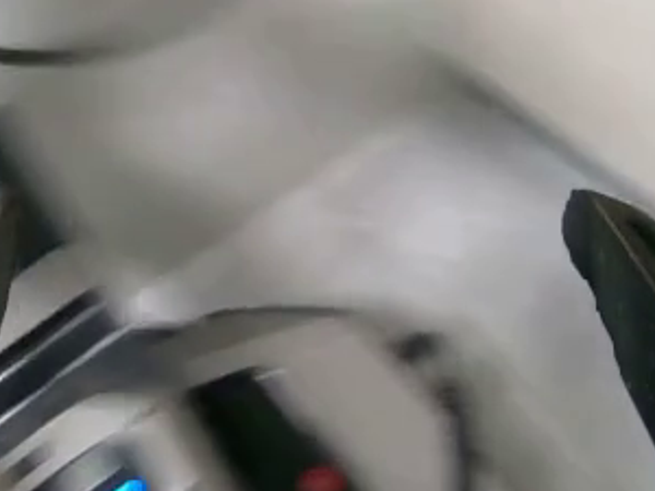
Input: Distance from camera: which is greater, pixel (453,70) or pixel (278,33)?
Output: pixel (453,70)
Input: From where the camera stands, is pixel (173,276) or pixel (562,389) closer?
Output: pixel (562,389)
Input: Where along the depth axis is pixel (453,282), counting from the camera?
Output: 95.8 cm
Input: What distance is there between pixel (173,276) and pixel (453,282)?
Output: 40.7 cm
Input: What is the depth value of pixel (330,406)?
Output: 86.0 cm
